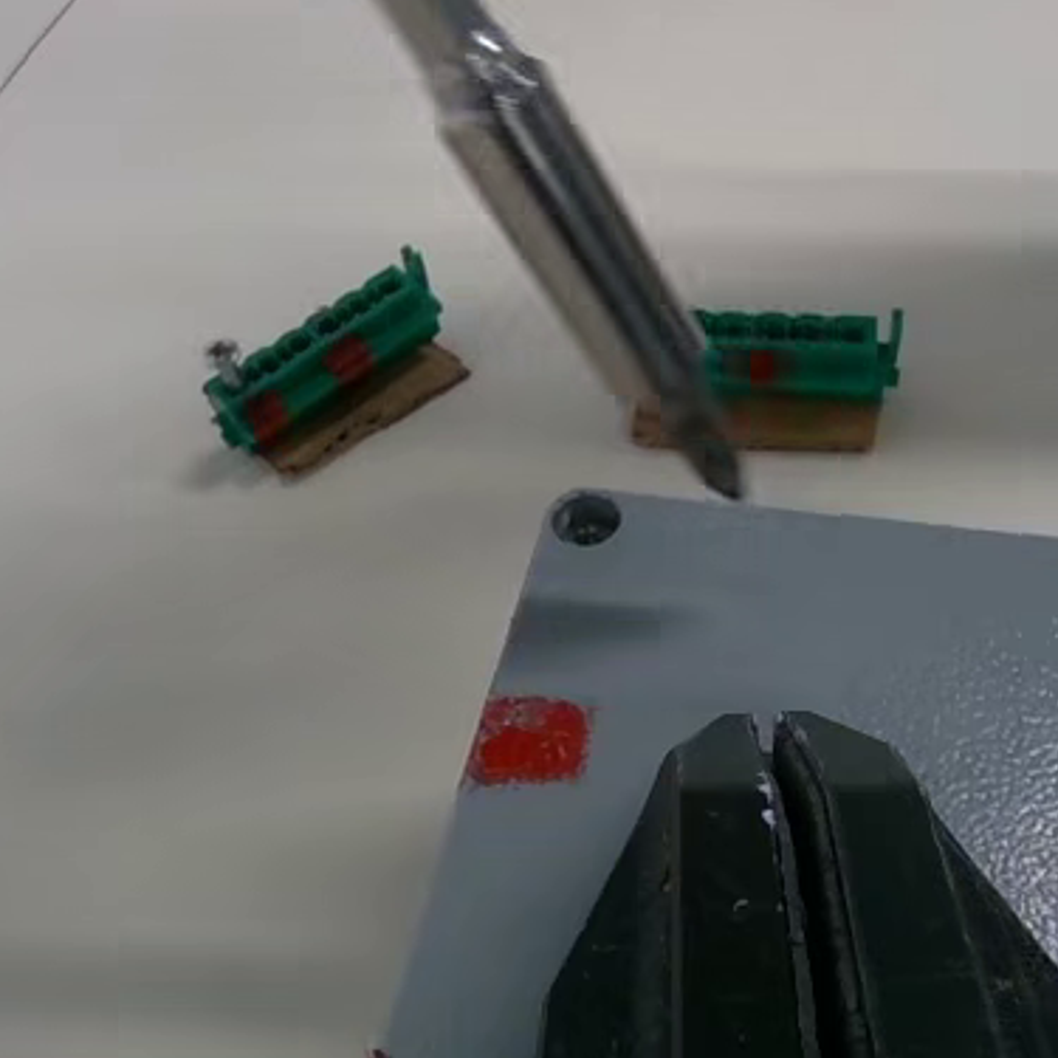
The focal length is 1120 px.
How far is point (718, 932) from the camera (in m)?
0.07
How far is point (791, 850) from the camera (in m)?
0.09
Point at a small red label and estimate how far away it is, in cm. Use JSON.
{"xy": [531, 737], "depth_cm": 10.5}
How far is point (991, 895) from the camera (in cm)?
8.2
